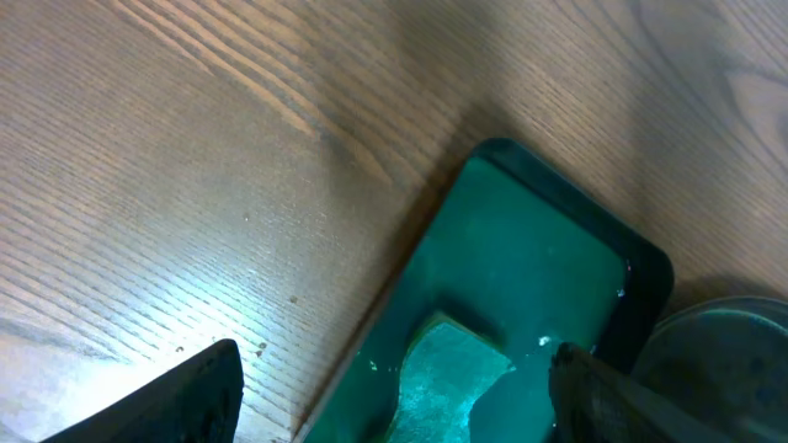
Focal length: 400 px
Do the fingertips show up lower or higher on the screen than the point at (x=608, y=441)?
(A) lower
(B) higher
B
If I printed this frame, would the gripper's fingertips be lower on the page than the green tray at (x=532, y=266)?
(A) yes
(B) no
A
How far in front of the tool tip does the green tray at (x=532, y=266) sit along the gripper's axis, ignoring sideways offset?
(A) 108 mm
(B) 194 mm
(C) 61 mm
B
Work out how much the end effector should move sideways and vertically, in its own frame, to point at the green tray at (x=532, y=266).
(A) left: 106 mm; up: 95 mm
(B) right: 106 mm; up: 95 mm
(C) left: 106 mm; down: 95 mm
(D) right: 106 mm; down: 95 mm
D
